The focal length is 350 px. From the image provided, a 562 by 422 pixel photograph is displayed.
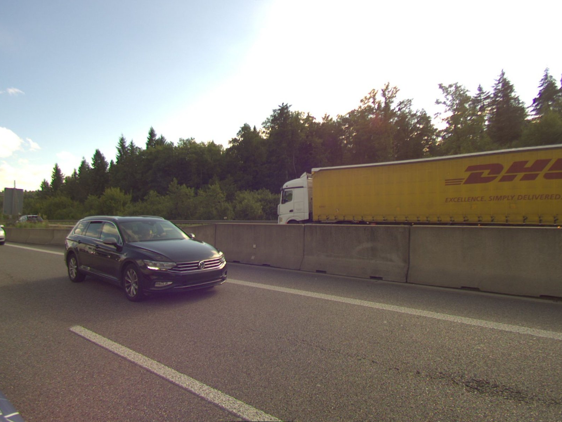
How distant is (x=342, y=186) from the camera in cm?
2018

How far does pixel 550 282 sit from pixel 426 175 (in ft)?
39.6

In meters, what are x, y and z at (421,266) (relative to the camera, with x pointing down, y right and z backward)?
(1.10, 2.87, -7.36)

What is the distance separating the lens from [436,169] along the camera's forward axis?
17283 mm

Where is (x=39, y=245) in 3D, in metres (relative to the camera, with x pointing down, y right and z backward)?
(1.89, -13.42, -18.74)

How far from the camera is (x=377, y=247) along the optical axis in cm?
799

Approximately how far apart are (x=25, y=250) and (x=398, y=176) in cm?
1849

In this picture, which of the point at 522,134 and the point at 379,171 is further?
the point at 522,134

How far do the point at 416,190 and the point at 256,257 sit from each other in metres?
10.9

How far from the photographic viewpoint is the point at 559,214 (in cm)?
1459

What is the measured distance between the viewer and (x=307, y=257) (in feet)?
30.0

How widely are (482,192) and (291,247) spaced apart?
11077mm

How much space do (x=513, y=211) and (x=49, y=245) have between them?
74.2ft

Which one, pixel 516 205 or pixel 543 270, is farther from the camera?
pixel 516 205

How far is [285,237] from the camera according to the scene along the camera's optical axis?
9.59 meters

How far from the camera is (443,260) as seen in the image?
23.5 ft

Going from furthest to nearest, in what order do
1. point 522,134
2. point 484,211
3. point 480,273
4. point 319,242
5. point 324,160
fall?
1. point 324,160
2. point 522,134
3. point 484,211
4. point 319,242
5. point 480,273

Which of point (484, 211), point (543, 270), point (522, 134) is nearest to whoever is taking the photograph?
point (543, 270)

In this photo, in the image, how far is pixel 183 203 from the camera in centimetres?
4992

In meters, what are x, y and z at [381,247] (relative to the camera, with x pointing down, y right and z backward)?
(0.80, 2.23, -7.95)

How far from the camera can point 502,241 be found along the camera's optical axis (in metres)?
6.61

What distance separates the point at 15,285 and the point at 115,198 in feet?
190

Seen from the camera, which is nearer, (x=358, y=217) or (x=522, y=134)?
(x=358, y=217)
